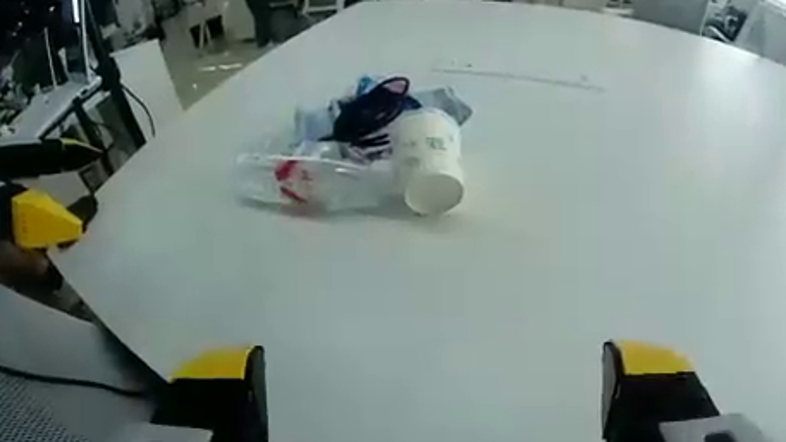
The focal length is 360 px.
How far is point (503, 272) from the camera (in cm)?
27.6
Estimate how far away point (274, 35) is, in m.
3.33
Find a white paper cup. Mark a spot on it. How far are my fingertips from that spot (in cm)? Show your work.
Where the fingertips would meet: pixel (460, 343), depth ≈ 12.8 cm
White paper cup: pixel (427, 150), depth ≈ 31.4 cm
Forward = object depth − fingertip depth = 31.4 − 12.8 = 18.6 cm
Right of the fingertips ≈ -1.4 cm
Down from the fingertips ≈ -9.5 cm
Straight-line distance = √(forward² + right² + down²) = √(18.6² + (-1.4)² + (-9.5)²) = 20.9 cm
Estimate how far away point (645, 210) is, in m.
0.31
